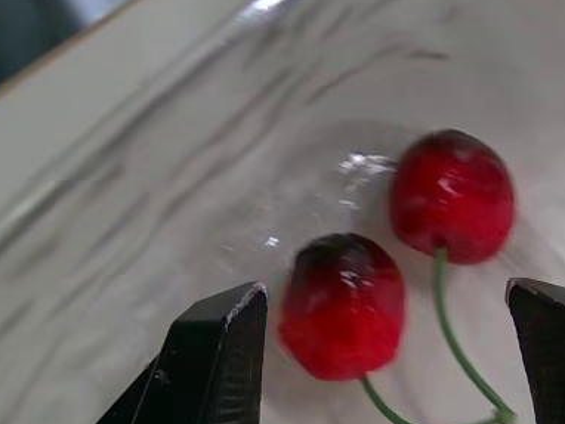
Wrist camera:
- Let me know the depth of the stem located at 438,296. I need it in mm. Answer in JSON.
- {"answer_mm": 140}
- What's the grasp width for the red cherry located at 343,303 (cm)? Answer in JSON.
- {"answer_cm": 2.5}
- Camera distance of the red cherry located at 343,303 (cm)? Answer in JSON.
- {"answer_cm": 11.0}
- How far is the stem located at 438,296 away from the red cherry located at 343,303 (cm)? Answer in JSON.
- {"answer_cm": 3.8}
